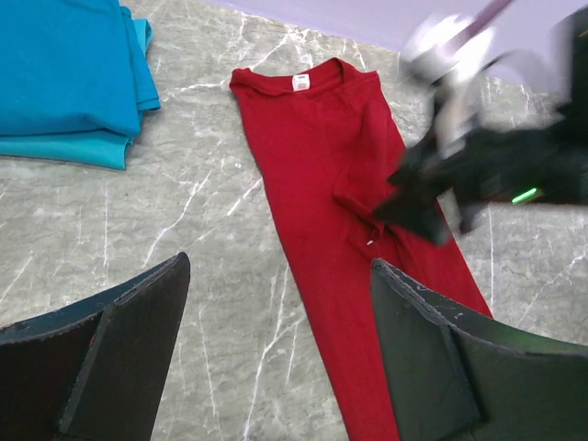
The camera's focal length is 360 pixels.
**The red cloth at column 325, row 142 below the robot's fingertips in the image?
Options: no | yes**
no

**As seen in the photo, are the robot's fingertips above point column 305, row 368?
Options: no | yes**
yes

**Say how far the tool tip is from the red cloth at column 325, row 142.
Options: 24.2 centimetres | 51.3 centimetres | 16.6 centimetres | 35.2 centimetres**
35.2 centimetres

